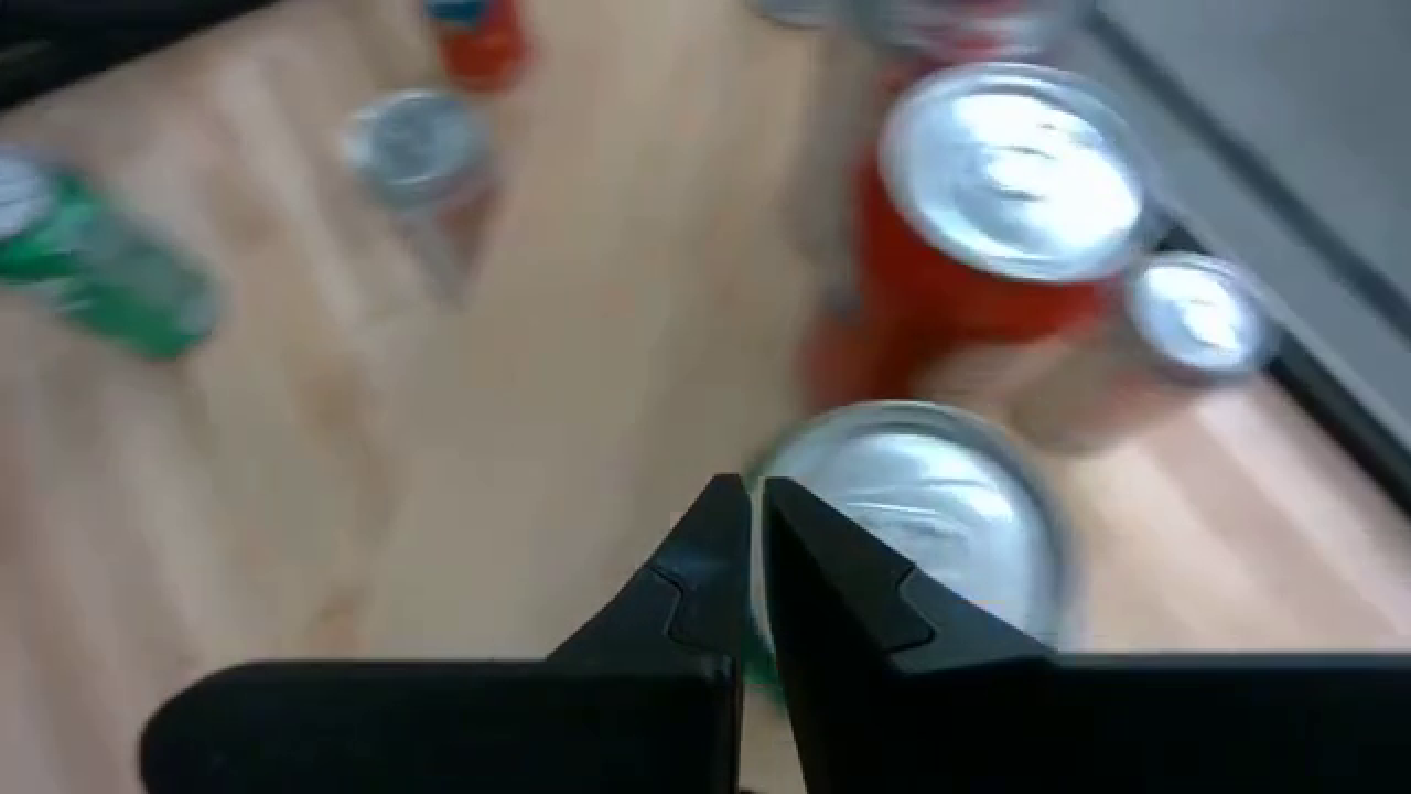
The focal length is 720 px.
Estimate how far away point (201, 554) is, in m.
0.380
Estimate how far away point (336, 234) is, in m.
0.449
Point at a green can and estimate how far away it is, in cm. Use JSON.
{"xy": [84, 261], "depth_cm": 33.2}
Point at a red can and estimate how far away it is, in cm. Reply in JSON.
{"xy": [481, 43], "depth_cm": 44.1}
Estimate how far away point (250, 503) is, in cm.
39.0
